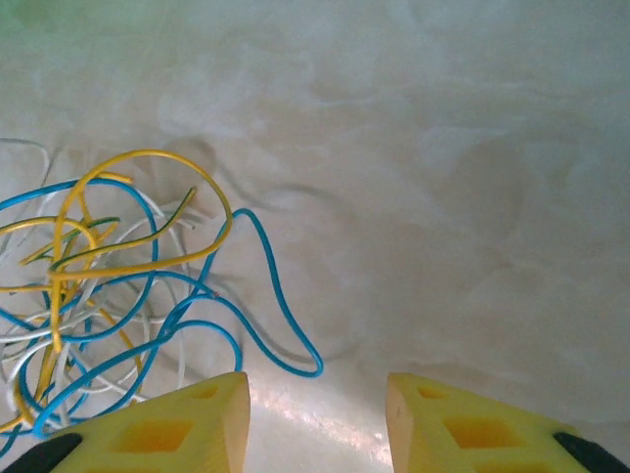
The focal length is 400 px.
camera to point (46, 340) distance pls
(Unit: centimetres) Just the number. 14.8
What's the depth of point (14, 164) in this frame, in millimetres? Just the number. 182
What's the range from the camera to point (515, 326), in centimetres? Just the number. 10.3
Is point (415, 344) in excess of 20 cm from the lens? nope
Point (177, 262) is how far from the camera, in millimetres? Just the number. 128
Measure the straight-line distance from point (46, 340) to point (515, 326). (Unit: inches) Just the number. 6.3
